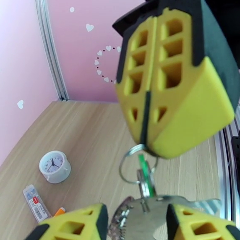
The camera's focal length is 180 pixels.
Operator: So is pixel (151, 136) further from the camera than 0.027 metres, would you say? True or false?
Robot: true
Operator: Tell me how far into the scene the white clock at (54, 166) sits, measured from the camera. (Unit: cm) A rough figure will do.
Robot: 45 centimetres
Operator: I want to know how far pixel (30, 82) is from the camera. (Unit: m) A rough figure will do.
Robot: 0.67 metres
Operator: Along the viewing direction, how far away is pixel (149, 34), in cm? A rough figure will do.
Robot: 7 centimetres
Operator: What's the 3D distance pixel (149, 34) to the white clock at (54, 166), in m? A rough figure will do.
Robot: 0.46 metres
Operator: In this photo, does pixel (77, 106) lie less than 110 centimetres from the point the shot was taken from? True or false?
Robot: true
